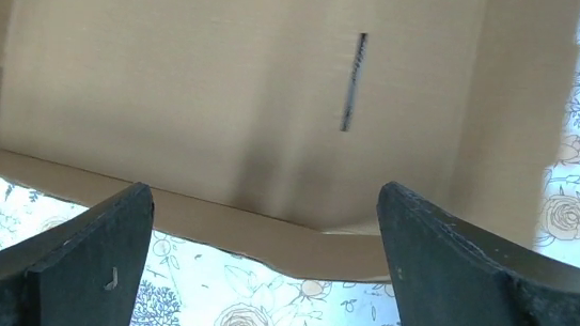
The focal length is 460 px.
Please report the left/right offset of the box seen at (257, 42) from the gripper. Left by 0.5 cm.
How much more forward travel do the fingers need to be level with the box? 15.0 cm.
